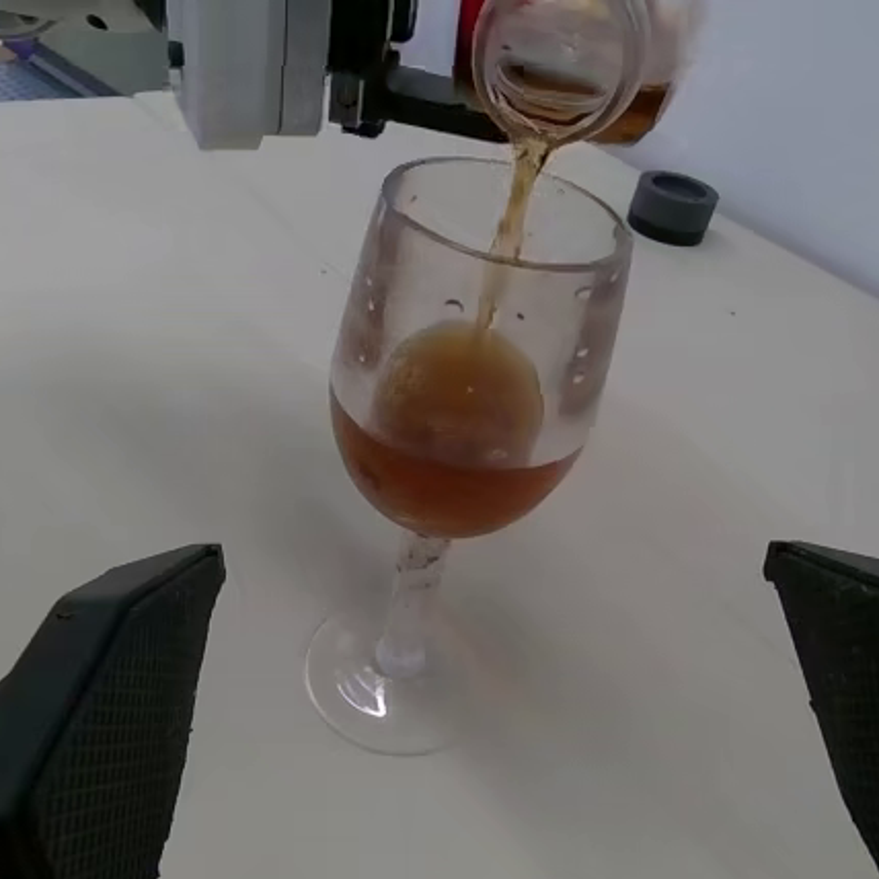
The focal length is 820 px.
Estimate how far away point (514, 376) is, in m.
0.20
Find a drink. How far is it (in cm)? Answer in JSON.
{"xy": [446, 442], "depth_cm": 20.0}
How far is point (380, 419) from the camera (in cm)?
20.3
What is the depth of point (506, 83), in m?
0.20
